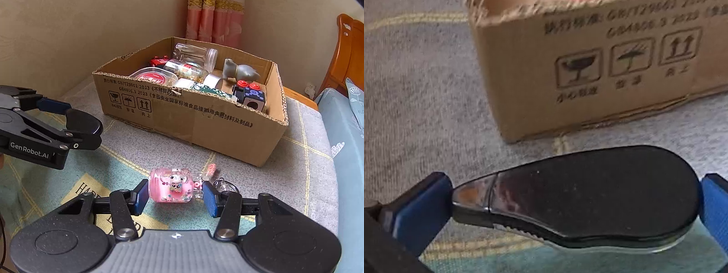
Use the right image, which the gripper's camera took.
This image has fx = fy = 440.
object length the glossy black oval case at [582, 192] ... 0.080 meters.
